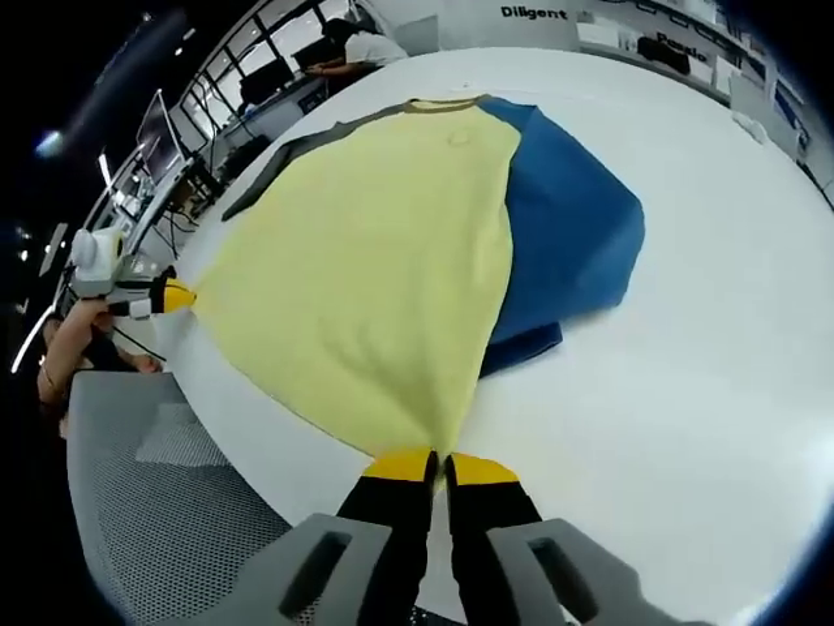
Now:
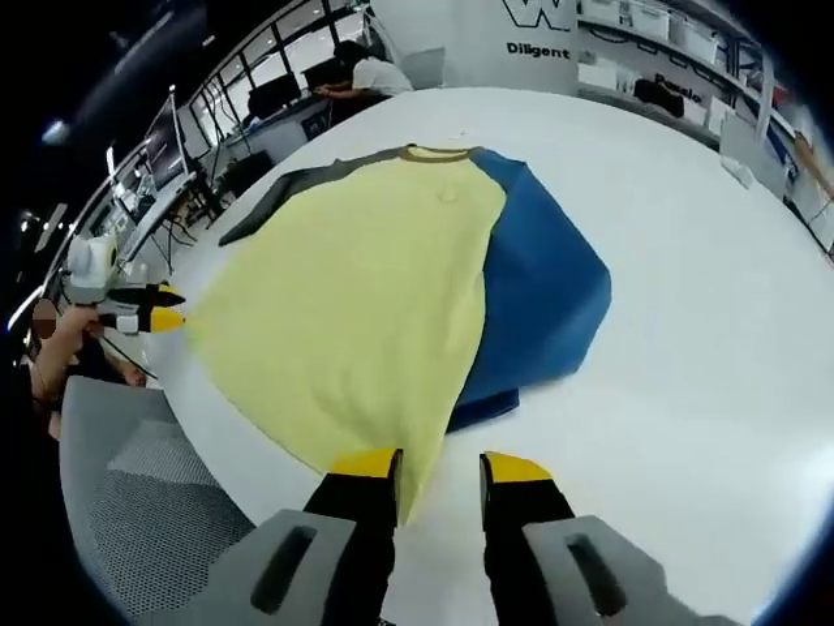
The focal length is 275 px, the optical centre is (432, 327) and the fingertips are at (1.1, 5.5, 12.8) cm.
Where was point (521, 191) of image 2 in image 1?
[536, 129]
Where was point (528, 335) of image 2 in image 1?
[563, 265]
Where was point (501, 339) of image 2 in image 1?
[533, 271]
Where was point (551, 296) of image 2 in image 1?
[582, 226]
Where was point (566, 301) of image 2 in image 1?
[598, 231]
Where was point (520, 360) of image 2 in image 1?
[556, 293]
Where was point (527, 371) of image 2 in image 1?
[565, 304]
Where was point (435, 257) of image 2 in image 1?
[451, 197]
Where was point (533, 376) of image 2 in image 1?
[573, 308]
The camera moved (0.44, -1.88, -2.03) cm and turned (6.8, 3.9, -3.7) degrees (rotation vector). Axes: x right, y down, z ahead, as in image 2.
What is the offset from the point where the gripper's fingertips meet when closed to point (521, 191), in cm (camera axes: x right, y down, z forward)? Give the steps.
Same point in image 1: (536, 129)
Lens distortion: too large to triangulate
Depth ≈ 26.2 cm
Right of the camera ≈ 9.7 cm
Down from the camera ≈ -14.8 cm
From the fingertips = (right, down, depth) − fingertips = (9.7, -14.8, 26.2) − (1.1, 5.5, 12.8) = (8.6, -20.3, 13.4) cm
Would closing now pinch that exact spot? no
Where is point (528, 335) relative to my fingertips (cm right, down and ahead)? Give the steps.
Same point in image 1: (563, 265)
Lens distortion: too large to triangulate
Depth ≈ 17.5 cm
Right of the camera ≈ 6.4 cm
Down from the camera ≈ 0.6 cm
From the fingertips = (right, down, depth) − fingertips = (6.4, 0.6, 17.5) − (1.1, 5.5, 12.8) = (5.3, -4.9, 4.7) cm
Would closing now pinch that exact spot? no
